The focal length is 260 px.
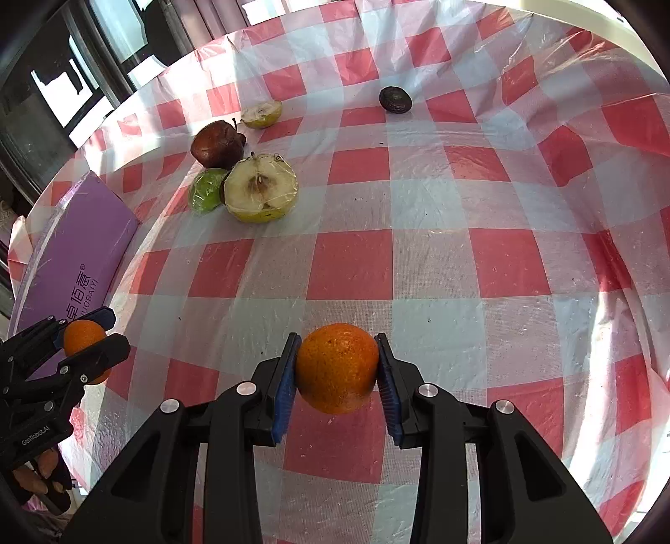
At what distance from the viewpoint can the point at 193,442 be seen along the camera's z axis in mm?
62

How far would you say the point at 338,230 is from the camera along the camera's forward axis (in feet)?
0.64

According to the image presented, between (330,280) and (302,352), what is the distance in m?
0.08

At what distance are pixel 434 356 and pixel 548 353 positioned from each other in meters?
0.08

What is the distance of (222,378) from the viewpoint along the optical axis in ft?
0.52

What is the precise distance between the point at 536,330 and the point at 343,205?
0.17 meters

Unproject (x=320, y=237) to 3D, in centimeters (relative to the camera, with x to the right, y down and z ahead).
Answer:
(-1.2, -3.2, 19.6)

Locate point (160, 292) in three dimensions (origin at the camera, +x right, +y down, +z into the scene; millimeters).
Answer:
(-174, 14, 213)

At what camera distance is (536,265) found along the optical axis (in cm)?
14.3

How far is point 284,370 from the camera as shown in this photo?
0.09 metres

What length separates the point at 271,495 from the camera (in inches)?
4.43

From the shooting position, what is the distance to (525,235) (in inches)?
6.13

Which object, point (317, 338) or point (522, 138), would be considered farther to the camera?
point (522, 138)

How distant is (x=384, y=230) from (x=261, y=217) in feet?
0.32

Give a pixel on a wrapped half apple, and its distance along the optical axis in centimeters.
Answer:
(262, 188), 19.5 centimeters

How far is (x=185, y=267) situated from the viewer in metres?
0.22

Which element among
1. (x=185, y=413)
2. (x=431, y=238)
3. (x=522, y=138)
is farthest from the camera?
(x=522, y=138)

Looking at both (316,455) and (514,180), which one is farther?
(514,180)
